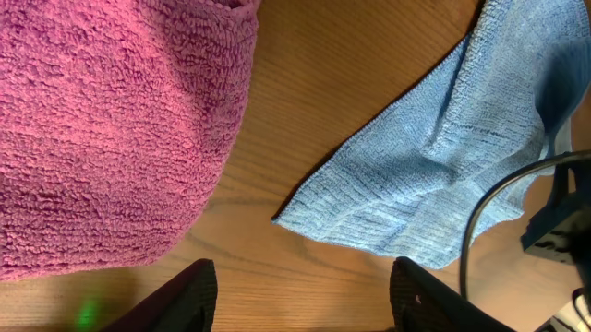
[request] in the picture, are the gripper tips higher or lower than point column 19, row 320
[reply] higher
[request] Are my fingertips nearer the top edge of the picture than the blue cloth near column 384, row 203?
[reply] no
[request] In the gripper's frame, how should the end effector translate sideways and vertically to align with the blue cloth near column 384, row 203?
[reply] 8.6cm right; 8.9cm down
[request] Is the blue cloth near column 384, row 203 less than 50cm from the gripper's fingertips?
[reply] yes
